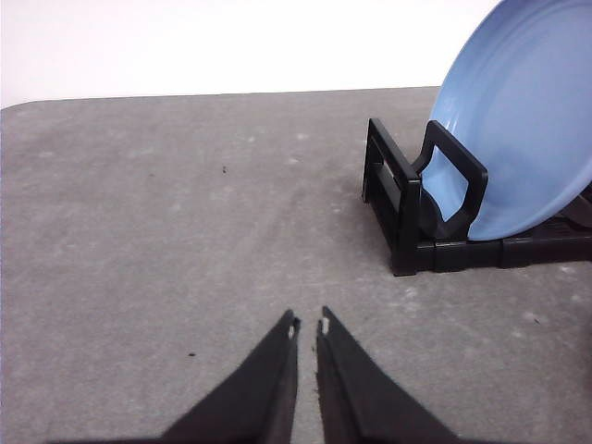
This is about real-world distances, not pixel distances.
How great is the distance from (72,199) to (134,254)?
0.418 ft

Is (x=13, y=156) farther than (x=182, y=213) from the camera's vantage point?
Yes

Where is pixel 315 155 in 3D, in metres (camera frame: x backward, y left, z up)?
(-0.495, -0.009, 0.077)

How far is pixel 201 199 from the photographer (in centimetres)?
40.9

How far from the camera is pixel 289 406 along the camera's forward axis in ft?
0.321

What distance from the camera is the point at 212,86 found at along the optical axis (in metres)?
0.699

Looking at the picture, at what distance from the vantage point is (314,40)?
2.211ft

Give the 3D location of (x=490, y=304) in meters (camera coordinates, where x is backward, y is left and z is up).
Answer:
(-0.288, -0.124, -0.057)

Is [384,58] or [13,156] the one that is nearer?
[13,156]

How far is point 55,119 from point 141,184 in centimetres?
27.3

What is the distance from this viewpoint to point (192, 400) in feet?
0.744

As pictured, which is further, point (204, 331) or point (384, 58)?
point (384, 58)

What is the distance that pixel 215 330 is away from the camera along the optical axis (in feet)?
0.879

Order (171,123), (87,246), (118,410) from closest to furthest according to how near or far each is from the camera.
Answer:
1. (118,410)
2. (87,246)
3. (171,123)

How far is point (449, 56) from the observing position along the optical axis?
0.709m

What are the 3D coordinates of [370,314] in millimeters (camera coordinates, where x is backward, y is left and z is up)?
(-279, -41, -62)

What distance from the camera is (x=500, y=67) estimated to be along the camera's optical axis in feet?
1.180

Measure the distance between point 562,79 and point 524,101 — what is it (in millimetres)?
36

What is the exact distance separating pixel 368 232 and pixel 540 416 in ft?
0.597

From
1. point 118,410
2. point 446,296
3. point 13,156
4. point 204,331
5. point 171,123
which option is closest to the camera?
point 118,410

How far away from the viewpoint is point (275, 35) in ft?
2.179

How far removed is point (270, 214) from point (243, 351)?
0.157 metres

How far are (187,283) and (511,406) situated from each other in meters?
0.218
